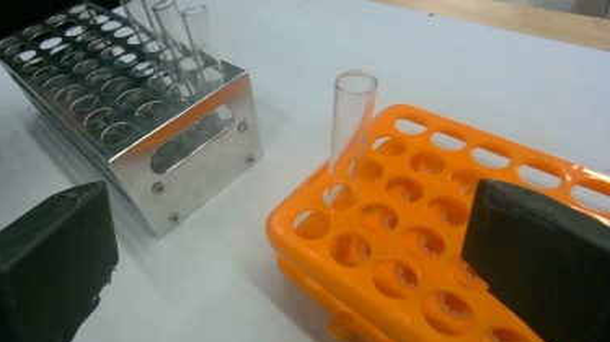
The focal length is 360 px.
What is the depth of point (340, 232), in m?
0.164
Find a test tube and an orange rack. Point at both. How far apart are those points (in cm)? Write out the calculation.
Test tube: pixel (356, 83), depth ≈ 12.7 cm
Orange rack: pixel (369, 253), depth ≈ 15.6 cm
Offset across the image ≈ 6.7 cm
Depth offset = 15.6 − 12.7 = 2.9 cm
Distance = √(offset across the image² + depth offset²) = √(6.7² + 2.9²) = 7.3 cm
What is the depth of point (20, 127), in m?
0.353
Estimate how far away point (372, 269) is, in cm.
15.0
